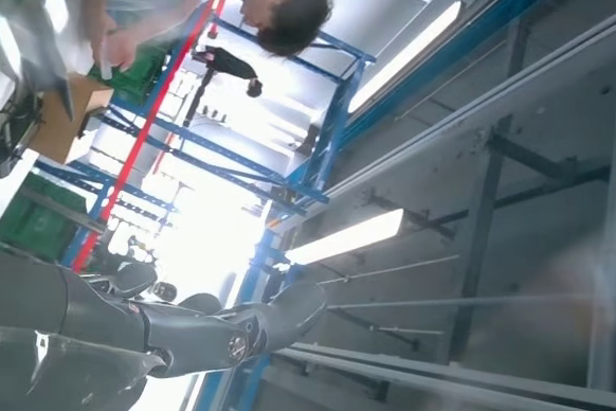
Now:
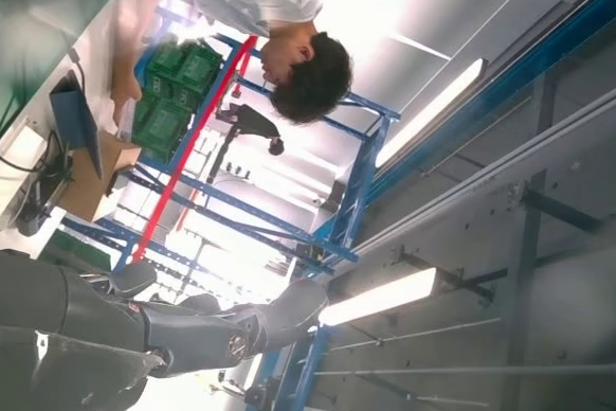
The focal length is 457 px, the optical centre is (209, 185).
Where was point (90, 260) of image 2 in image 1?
[66, 203]
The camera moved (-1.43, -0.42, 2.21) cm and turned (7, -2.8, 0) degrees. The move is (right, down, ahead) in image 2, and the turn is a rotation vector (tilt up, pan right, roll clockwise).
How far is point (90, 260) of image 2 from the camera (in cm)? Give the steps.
In image 1: (66, 203)
Lens distortion: small
Without the rotation = (66, 203) rotated by (-7, 2.8, 0) degrees = (89, 259)
Disparity in x = 89 - 90 = -1 px, too small to triangulate
Depth ~ 269.1 cm
